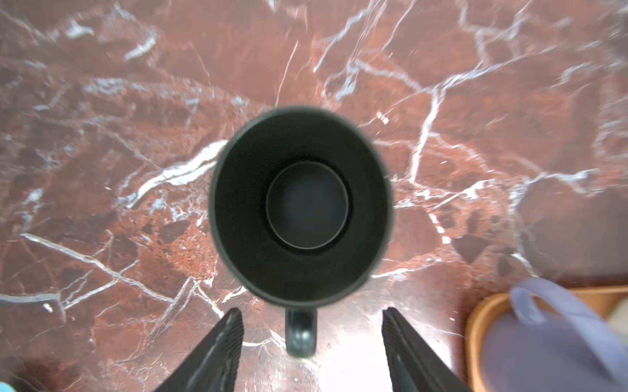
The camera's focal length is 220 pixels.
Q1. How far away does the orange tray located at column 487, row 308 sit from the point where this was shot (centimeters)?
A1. ~17.3 centimeters

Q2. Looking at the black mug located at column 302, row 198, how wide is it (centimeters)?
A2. ~7.8 centimeters

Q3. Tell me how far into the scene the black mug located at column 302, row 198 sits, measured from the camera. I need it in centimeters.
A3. ~18.5 centimeters

